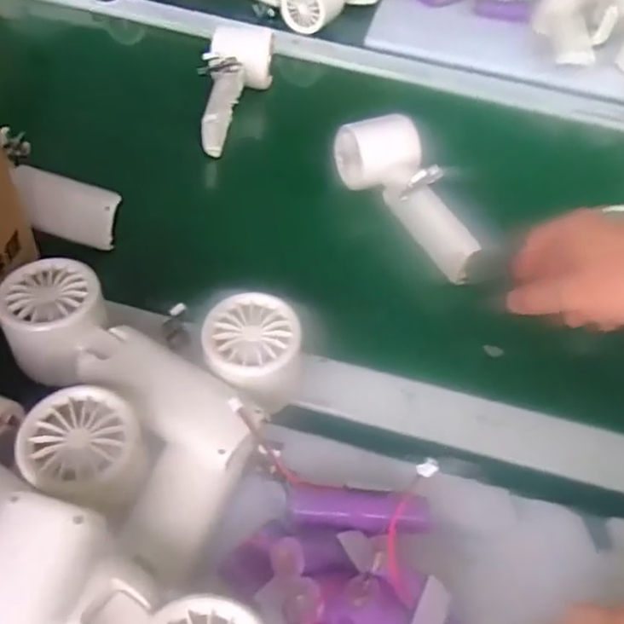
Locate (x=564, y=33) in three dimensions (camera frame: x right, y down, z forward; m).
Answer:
(0.288, -0.317, 0.716)

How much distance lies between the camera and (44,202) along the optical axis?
42.5 cm

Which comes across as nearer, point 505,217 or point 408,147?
point 408,147

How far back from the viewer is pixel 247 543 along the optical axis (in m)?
0.300

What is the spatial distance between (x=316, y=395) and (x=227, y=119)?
0.319 metres

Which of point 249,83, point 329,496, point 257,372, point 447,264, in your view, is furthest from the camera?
point 249,83

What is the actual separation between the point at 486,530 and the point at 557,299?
134mm

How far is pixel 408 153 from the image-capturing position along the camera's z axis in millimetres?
519

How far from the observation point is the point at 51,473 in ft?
0.929

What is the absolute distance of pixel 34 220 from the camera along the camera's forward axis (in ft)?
1.385

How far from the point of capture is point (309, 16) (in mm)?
704

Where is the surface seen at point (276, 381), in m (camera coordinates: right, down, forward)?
(-0.019, 0.038, 0.343)

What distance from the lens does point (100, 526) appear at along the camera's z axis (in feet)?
0.836

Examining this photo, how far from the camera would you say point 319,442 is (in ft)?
1.185

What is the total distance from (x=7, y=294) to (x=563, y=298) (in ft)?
1.018

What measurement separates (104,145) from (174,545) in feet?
2.082

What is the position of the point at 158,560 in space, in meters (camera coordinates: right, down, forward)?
(-0.071, 0.115, 0.291)

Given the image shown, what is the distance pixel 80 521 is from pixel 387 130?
38.4 cm

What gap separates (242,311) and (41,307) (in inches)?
4.25

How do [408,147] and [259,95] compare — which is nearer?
[408,147]

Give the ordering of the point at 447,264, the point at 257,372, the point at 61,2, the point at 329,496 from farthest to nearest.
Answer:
the point at 61,2
the point at 447,264
the point at 257,372
the point at 329,496

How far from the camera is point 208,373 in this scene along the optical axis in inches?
13.21

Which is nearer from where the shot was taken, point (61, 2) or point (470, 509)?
point (470, 509)
